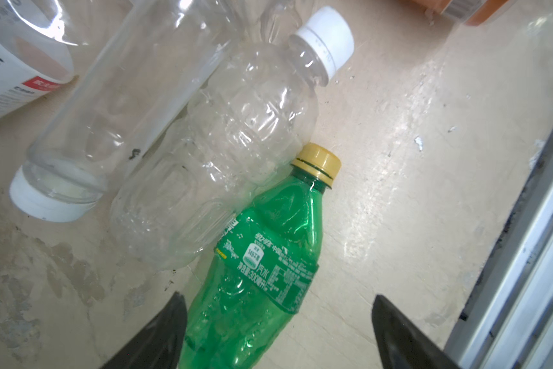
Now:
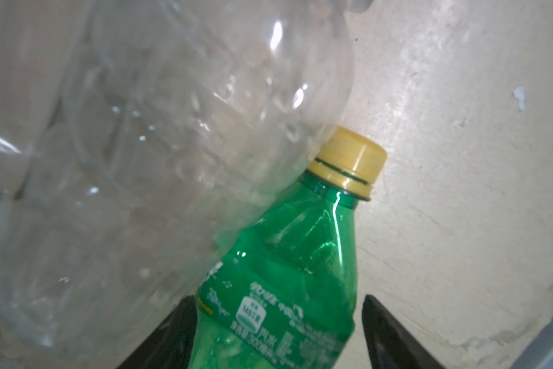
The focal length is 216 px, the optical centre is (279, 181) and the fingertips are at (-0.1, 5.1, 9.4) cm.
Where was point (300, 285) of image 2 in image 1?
[286, 235]
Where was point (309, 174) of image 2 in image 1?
[296, 168]
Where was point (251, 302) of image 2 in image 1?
[254, 247]
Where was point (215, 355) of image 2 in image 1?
[223, 291]
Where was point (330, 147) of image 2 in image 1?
[308, 153]
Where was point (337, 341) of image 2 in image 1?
[307, 270]
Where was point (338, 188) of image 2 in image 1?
[313, 176]
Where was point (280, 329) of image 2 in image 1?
[272, 263]
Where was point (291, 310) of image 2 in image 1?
[280, 250]
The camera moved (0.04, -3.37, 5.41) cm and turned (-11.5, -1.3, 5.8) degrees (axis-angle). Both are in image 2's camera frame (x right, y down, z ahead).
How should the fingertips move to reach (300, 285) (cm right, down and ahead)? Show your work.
Same point in image 1: (286, 235)
Lens distortion: small
Without the rotation = (286, 235) rotated by (11.5, 1.3, -5.8) degrees = (294, 189)
Shift in y = 189 − 285 = -96 px
Pixels from centre = 189 − 181 = 8 px
Depth = (focal length × move down − pixels from centre × move ahead) ÷ shift = (216 × (-3.37) − 8 × 5.41) ÷ (-96) = (-727.92 − 43.28) ÷ (-96) = -771.2 ÷ (-96) = 8.0 cm
Right of the camera ≈ 0.8 cm
Down from the camera ≈ 3.6 cm
From the fingertips = (right, down, depth) − fingertips = (0.8, 3.6, 8.0) − (-0.1, 5.1, 9.4) = (0.9, -1.5, -1.4) cm
Between the fingers? no
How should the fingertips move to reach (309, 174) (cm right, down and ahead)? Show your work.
Same point in image 1: (296, 168)
Lens distortion: small
Without the rotation = (296, 168) rotated by (11.5, 1.3, -5.8) degrees = (298, 121)
Shift in y = 121 − 174 = -53 px
Pixels from centre = 121 − 181 = -60 px
Depth = (focal length × move down − pixels from centre × move ahead) ÷ shift = (216 × (-3.37) − (-60) × 5.41) ÷ (-53) = (-727.92 − (-324.6)) ÷ (-53) = -403.32 ÷ (-53) = 7.6 cm
Right of the camera = (x − centre x) × depth ÷ focal length = (309 − 279) × 7.6 ÷ 216 = 1.1 cm
Down from the camera = (y − centre y) × depth ÷ focal length = (174 − 181) × 7.6 ÷ 216 = -0.2 cm
From the fingertips = (right, down, depth) − fingertips = (1.1, -0.2, 7.6) − (-0.1, 5.1, 9.4) = (1.2, -5.3, -1.8) cm
Between the fingers? no
